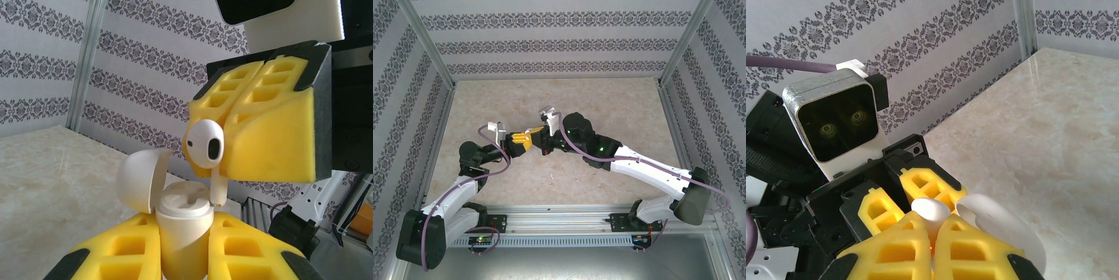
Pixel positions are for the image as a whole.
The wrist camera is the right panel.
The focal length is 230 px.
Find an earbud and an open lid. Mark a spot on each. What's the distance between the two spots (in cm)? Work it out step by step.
Earbud: pixel (929, 209), depth ≈ 8.7 cm
Open lid: pixel (1002, 225), depth ≈ 9.6 cm
Offset in the image plane ≈ 3.2 cm
Depth offset = 9.6 - 8.7 = 0.9 cm
Total distance = √(offset in the image plane² + depth offset²) = √(3.2² + 0.9²) = 3.3 cm
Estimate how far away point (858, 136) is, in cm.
14.1
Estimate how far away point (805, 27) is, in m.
0.472
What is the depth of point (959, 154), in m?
0.553
